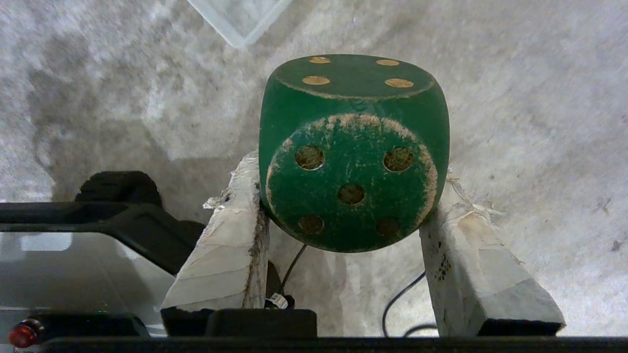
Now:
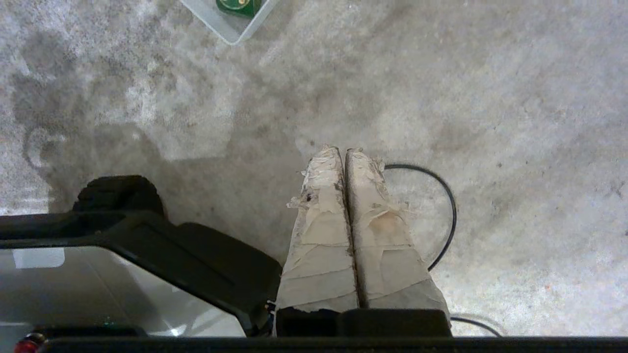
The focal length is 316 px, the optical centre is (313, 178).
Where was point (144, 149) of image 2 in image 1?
[147, 146]
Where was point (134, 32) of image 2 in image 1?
[146, 33]
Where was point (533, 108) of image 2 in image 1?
[524, 124]
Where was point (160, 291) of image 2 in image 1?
[159, 280]
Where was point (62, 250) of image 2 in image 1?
[66, 235]
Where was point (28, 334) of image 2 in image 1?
[24, 320]
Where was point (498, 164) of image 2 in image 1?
[491, 176]
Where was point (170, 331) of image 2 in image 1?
hidden
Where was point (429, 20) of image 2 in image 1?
[428, 36]
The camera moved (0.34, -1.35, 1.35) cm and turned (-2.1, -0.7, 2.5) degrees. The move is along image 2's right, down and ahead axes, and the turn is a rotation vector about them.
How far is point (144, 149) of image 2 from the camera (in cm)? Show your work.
Same point in image 1: (147, 146)
Lens distortion: small
Corrected for the turn = (147, 146) rotated by (2.1, 0.7, -2.5) degrees = (150, 142)
Parallax in y = 142 − 149 = -7 px, too small to triangulate
Depth by eye ≈ 52.3 cm
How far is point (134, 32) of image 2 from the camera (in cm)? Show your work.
Same point in image 1: (146, 33)
Lens distortion: small
Corrected for the turn = (146, 33) rotated by (2.1, 0.7, -2.5) degrees = (142, 27)
Parallax in x = 142 − 134 = 8 px, too small to triangulate
Depth by eye ≈ 46.6 cm
